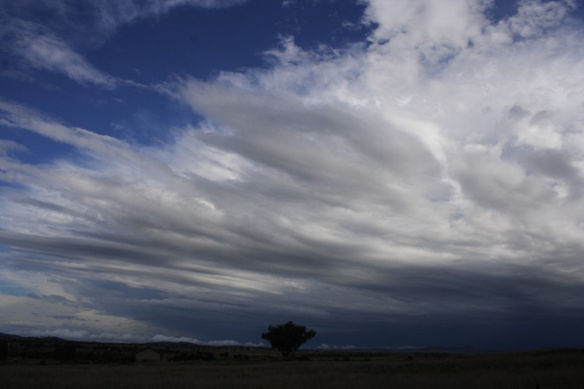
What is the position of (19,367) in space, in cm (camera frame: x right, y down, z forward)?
(-2594, 1654, 4516)

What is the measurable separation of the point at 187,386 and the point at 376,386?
10240 mm

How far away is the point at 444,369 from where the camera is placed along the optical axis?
4034cm

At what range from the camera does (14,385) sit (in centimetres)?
2555

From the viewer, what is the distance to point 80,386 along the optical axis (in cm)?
2484

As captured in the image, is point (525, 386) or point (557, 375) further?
point (557, 375)

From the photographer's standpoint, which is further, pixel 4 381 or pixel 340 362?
pixel 340 362

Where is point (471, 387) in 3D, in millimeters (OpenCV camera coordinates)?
(8802, 9471, 23250)

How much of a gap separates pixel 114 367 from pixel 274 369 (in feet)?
53.2

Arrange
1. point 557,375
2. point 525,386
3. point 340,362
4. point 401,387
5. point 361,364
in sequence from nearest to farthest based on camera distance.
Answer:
point 525,386 → point 401,387 → point 557,375 → point 361,364 → point 340,362

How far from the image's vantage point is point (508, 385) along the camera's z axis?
84.2 ft

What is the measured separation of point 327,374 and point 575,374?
16.4m

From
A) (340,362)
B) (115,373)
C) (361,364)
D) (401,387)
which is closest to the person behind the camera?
(401,387)

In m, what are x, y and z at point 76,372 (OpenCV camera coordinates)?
(-17.09, 14.11, 37.53)

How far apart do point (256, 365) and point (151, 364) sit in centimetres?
1810

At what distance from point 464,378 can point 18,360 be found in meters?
69.1

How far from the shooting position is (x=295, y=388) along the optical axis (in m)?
24.5

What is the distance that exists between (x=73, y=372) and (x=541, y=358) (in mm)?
39699

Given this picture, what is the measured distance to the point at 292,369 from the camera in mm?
43656

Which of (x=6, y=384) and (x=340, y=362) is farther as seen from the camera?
(x=340, y=362)

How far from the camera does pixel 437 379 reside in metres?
28.8

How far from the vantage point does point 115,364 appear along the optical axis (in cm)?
6094

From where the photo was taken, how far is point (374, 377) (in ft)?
107
